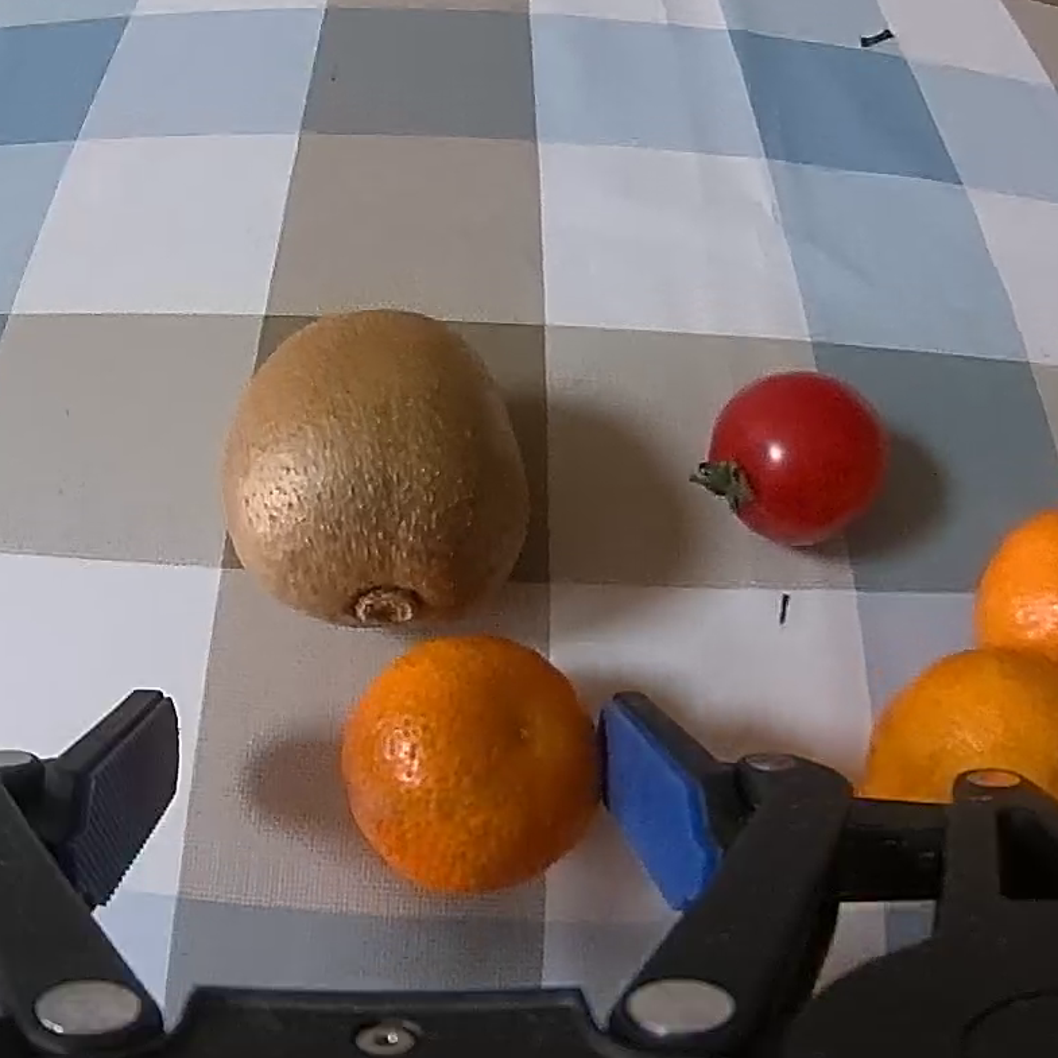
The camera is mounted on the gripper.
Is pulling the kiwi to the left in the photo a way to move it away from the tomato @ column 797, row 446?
yes
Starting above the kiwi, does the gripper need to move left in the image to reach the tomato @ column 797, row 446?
no
